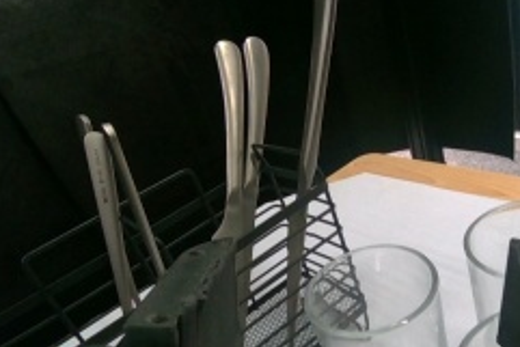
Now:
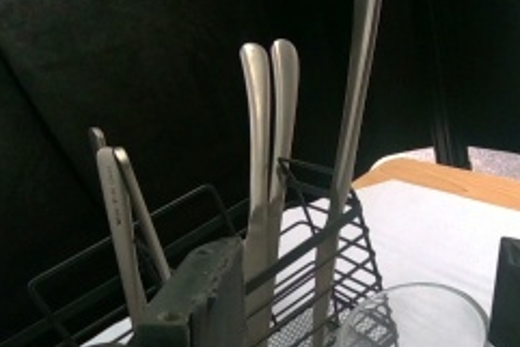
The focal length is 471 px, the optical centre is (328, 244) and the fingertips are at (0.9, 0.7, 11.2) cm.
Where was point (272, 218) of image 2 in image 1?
[248, 200]
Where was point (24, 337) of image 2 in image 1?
[19, 309]
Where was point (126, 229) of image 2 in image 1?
[112, 208]
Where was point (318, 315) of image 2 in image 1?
[291, 283]
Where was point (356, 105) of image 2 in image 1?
[319, 89]
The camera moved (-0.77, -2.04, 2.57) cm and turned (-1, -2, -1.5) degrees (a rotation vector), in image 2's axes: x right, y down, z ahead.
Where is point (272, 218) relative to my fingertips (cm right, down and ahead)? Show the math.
In image 1: (248, 200)
Lens distortion: small
Corrected for the turn = (248, 200) rotated by (1, 2, 1.5) degrees = (266, 190)
Shift in y = 190 - 218 = -28 px
Pixels from centre = 190 - 244 = -54 px
Depth = (focal length × move down - pixels from centre × move ahead) / shift = (471 × (-2.04) - (-54) × 2.57) / (-28) = (-960.84 - (-138.78)) / (-28) = -822.06 / (-28) = 29.4 cm
Right of the camera = (x - centre x) × depth / focal length = (272 - 328) × 29.4 / 471 = -3.5 cm
Down from the camera = (y - centre y) × depth / focal length = (218 - 244) × 29.4 / 471 = -1.6 cm
Offset = (right, down, depth) - fingertips = (-3.5, -1.6, 29.4) - (0.9, 0.7, 11.2) = (-4.4, -2.3, 18.2) cm
If I closed now, would that point be between the fingertips? no
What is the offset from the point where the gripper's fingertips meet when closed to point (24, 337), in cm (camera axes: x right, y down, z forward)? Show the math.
In image 1: (19, 309)
Lens distortion: small
Corrected for the turn = (19, 309) rotated by (1, 2, 1.5) degrees = (41, 292)
Shift in y = 292 - 337 = -45 px
Pixels from centre = 292 - 244 = 48 px
Depth = (focal length × move down - pixels from centre × move ahead) / shift = (471 × (-2.04) - 48 × 2.57) / (-45) = (-960.84 - 123.36) / (-45) = -1084.2 / (-45) = 24.1 cm
Right of the camera = (x - centre x) × depth / focal length = (24 - 328) × 24.1 / 471 = -15.6 cm
Down from the camera = (y - centre y) × depth / focal length = (337 - 244) × 24.1 / 471 = 4.8 cm
Offset = (right, down, depth) - fingertips = (-15.6, 4.8, 24.1) - (0.9, 0.7, 11.2) = (-16.5, 4.1, 12.9) cm
If I closed now, would that point be between the fingertips? no
